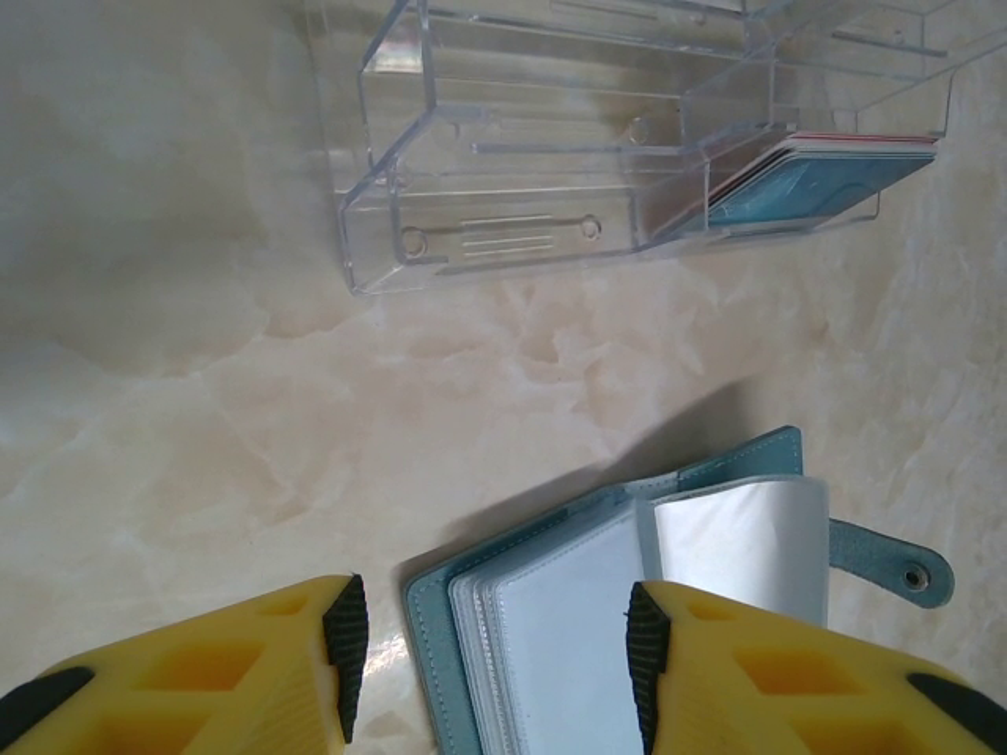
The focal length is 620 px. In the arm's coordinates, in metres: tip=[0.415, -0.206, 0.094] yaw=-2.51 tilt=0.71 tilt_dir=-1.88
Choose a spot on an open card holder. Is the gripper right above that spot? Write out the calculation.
Open card holder: at (543, 604)
Going straight down, the gripper lands at: (325, 501)
Offset right in the picture ~ 0.058 m
Offset up in the picture ~ -0.034 m
Picture right, in the arm's axes = (cos(yaw), sin(yaw)) = (cos(-2.51), sin(-2.51)) = (-0.807, -0.590)
Picture up, in the arm's axes = (-sin(yaw), cos(yaw)) = (0.590, -0.807)
Move = offset right * picture right + offset up * picture up = 0.058 * (-0.807, -0.590) + (-0.034) * (0.590, -0.807) = (-0.067, -0.007) m
Goal = tip + move = (0.415, -0.206) + (-0.067, -0.007) = (0.348, -0.213) m
Distance to move = sqrt((-0.067)**2 + (-0.007)**2) = 0.067 m
Lined up (within 0.02 m)? 0.067 >= 0.02, so no
